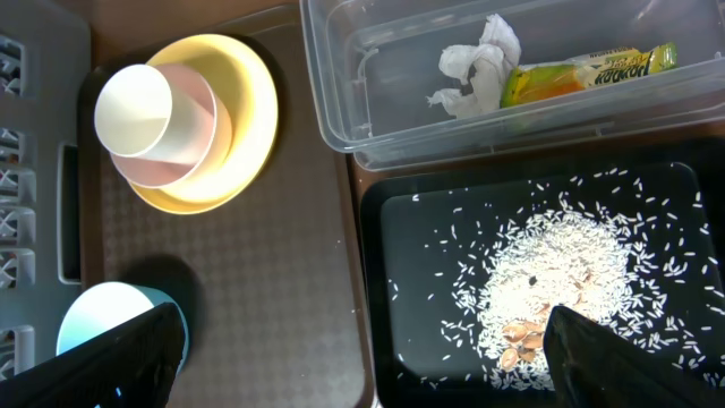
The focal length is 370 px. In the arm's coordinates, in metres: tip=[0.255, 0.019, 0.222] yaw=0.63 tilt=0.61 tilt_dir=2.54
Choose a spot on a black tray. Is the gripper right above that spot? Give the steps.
Black tray: at (419, 249)
Where the gripper would land: (422, 281)
Error right in the image ≈ -0.001 m
Error up in the image ≈ 0.027 m
Image right, in the arm's axes = (cos(yaw), sin(yaw)) = (cos(0.63), sin(0.63)) = (0.808, 0.589)
Image up, in the arm's axes = (-sin(yaw), cos(yaw)) = (-0.589, 0.808)
Move = error right * image right + error up * image up = -0.001 * (0.808, 0.589) + 0.027 * (-0.589, 0.808) = (-0.017, 0.021) m
Goal = tip + move = (0.255, 0.019) + (-0.017, 0.021) = (0.238, 0.040) m
Distance to move = sqrt((-0.017)^2 + 0.021^2) = 0.027 m
Lined up (within 0.02 m)? 0.027 >= 0.02, so no
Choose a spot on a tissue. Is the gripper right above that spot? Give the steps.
Tissue: at (479, 67)
Where the gripper would land: (422, 281)
Error right in the image ≈ 0.052 m
Error up in the image ≈ 0.168 m
Image right, in the arm's axes = (cos(yaw), sin(yaw)) = (cos(0.63), sin(0.63)) = (0.808, 0.589)
Image up, in the arm's axes = (-sin(yaw), cos(yaw)) = (-0.589, 0.808)
Move = error right * image right + error up * image up = 0.052 * (0.808, 0.589) + 0.168 * (-0.589, 0.808) = (-0.057, 0.166) m
Goal = tip + move = (0.255, 0.019) + (-0.057, 0.166) = (0.198, 0.185) m
Distance to move = sqrt((-0.057)^2 + 0.166^2) = 0.176 m
Lined up (within 0.02 m)? 0.176 >= 0.02, so no
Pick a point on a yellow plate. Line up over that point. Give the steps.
Yellow plate: at (244, 149)
Where the gripper would land: (422, 281)
Error right in the image ≈ -0.171 m
Error up in the image ≈ 0.126 m
Image right, in the arm's axes = (cos(yaw), sin(yaw)) = (cos(0.63), sin(0.63)) = (0.808, 0.589)
Image up, in the arm's axes = (-sin(yaw), cos(yaw)) = (-0.589, 0.808)
Move = error right * image right + error up * image up = -0.171 * (0.808, 0.589) + 0.126 * (-0.589, 0.808) = (-0.212, 0.001) m
Goal = tip + move = (0.255, 0.019) + (-0.212, 0.001) = (0.043, 0.020) m
Distance to move = sqrt((-0.212)^2 + 0.001^2) = 0.212 m
Lined up to begin with (within 0.02 m)? 0.212 >= 0.02, so no
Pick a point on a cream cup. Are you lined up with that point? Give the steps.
Cream cup: at (153, 113)
Where the gripper would land: (422, 281)
Error right in the image ≈ -0.206 m
Error up in the image ≈ 0.134 m
Image right, in the arm's axes = (cos(yaw), sin(yaw)) = (cos(0.63), sin(0.63)) = (0.808, 0.589)
Image up, in the arm's axes = (-sin(yaw), cos(yaw)) = (-0.589, 0.808)
Move = error right * image right + error up * image up = -0.206 * (0.808, 0.589) + 0.134 * (-0.589, 0.808) = (-0.245, -0.013) m
Goal = tip + move = (0.255, 0.019) + (-0.245, -0.013) = (0.010, 0.006) m
Distance to move = sqrt((-0.245)^2 + (-0.013)^2) = 0.245 m
Lined up (within 0.02 m)? 0.245 >= 0.02, so no
